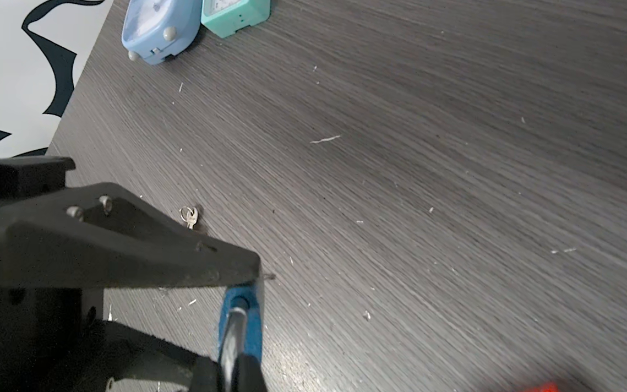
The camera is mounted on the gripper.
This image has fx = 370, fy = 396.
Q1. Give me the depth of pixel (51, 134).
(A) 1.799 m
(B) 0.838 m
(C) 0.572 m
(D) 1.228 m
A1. C

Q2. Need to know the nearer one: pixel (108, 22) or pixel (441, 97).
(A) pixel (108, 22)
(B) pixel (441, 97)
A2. B

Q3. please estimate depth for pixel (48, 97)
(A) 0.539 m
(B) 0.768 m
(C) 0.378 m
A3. A

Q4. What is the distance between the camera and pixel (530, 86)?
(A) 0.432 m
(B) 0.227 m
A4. B

